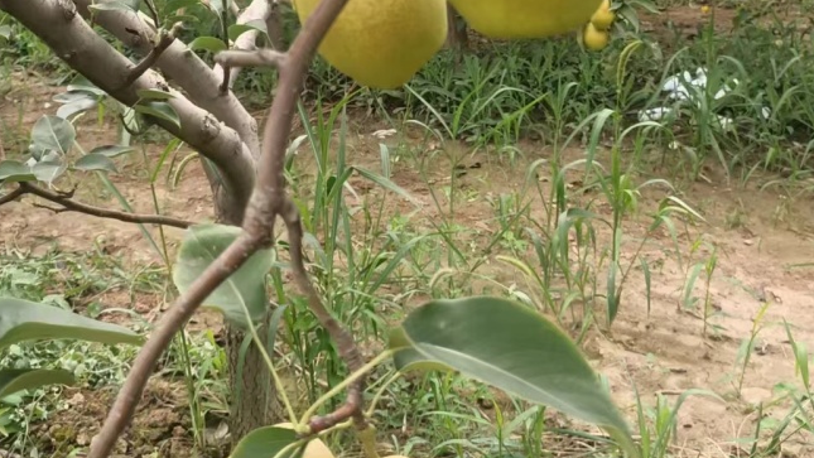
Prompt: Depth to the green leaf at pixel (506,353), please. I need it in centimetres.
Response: 51.4 centimetres or so.

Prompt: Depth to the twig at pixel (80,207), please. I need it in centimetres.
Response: Looks like 95.9 centimetres.

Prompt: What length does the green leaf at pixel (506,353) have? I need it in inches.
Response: I'd say 3.5 inches.

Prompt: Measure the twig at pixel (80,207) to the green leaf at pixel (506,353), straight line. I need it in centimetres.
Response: The distance is about 51.3 centimetres.

